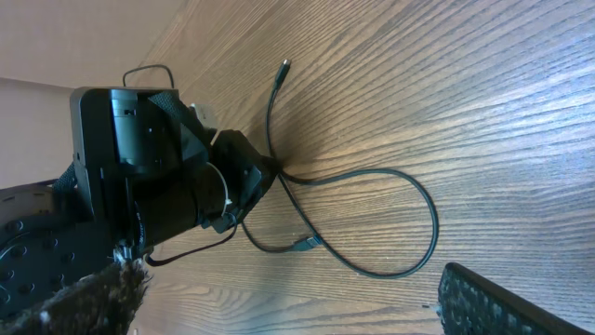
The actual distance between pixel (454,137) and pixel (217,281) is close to 442 mm.
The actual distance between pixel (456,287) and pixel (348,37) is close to 290 mm.
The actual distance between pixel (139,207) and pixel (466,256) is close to 256 mm.
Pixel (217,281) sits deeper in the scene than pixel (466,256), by 277 mm.
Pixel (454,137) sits 249 mm from the camera.
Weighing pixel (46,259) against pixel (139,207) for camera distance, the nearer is pixel (46,259).
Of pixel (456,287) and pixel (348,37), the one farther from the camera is pixel (348,37).
